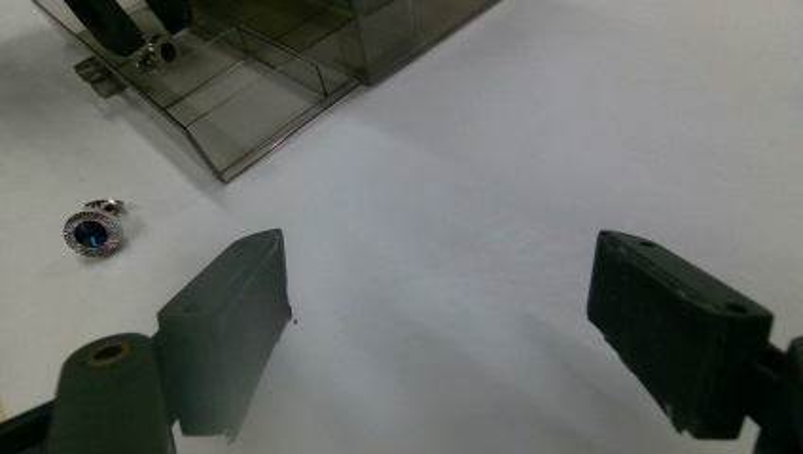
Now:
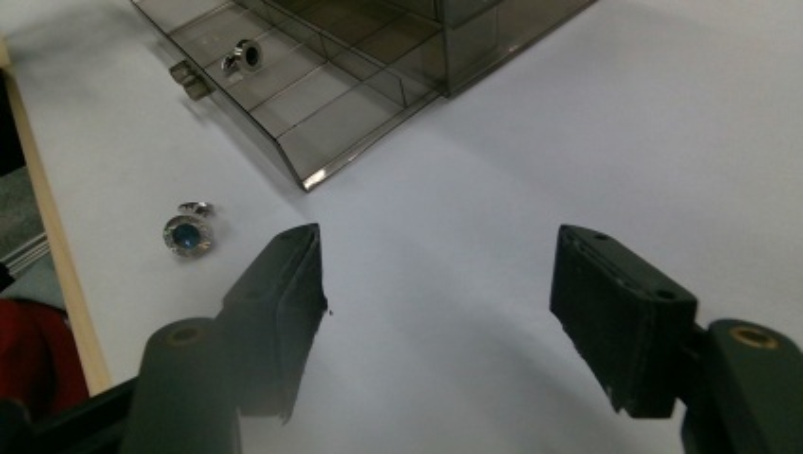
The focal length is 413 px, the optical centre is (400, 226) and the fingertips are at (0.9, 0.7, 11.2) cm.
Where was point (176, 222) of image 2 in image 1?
[77, 219]
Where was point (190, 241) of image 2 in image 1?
[95, 239]
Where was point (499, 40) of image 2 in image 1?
[416, 30]
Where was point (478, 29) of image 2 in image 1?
[393, 19]
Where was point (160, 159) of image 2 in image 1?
[64, 160]
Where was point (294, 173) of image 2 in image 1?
[211, 165]
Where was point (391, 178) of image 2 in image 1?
[312, 165]
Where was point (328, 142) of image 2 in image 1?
[247, 134]
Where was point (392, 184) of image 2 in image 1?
[314, 171]
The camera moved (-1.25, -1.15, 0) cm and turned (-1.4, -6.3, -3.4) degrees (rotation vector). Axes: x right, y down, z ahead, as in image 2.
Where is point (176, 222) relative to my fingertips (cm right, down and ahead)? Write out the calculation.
Match in image 1: (77, 219)
Lens distortion: small
Corrected for the turn = (77, 219) rotated by (1.4, 6.3, 3.4) degrees = (145, 193)
Disparity in x = 145 - 176 = -31 px
Pixels from centre = 145 - 400 = -255 px
Depth = (focal length * move right - pixels from centre * move ahead) / disparity = (413 * (-1.25) - (-255) * 0) / (-31) = (-516.25 - 0) / (-31) = -516.25 / (-31) = 16.7 cm
Right of the camera = (x - centre x) * depth / focal length = (176 - 400) * 16.7 / 413 = -9.1 cm
Down from the camera = (y - centre y) * depth / focal length = (222 - 226) * 16.7 / 413 = -0.2 cm
From the fingertips = (right, down, depth) - fingertips = (-9.1, -0.2, 16.7) - (0.9, 0.7, 11.2) = (-10.0, -0.9, 5.5) cm
Is that point where the fingertips would close? no
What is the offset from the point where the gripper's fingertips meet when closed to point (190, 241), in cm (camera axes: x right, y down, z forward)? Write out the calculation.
Match in image 1: (95, 239)
Lens distortion: small
Corrected for the turn = (95, 239) rotated by (1.4, 6.3, 3.4) degrees = (160, 213)
Disparity in x = 160 - 190 = -30 px
Pixels from centre = 160 - 400 = -240 px
Depth = (focal length * move right - pixels from centre * move ahead) / disparity = (413 * (-1.25) - (-240) * 0) / (-30) = (-516.25 - 0) / (-30) = -516.25 / (-30) = 17.2 cm
Right of the camera = (x - centre x) * depth / focal length = (190 - 400) * 17.2 / 413 = -8.7 cm
Down from the camera = (y - centre y) * depth / focal length = (241 - 226) * 17.2 / 413 = 0.6 cm
From the fingertips = (right, down, depth) - fingertips = (-8.7, 0.6, 17.2) - (0.9, 0.7, 11.2) = (-9.6, -0.1, 6.0) cm
Is that point where the fingertips would close? no
